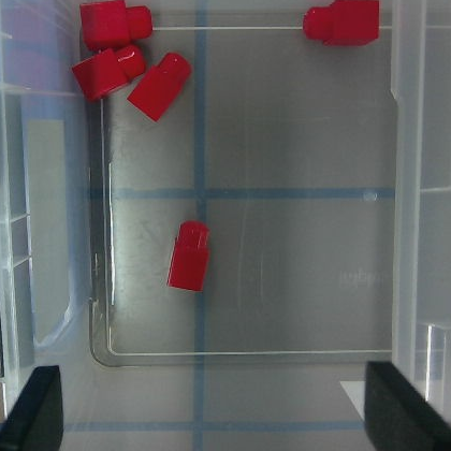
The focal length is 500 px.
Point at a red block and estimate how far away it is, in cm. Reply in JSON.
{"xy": [348, 22], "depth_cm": 41.0}
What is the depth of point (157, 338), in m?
0.480
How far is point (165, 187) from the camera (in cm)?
45.8
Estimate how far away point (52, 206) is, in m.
0.358
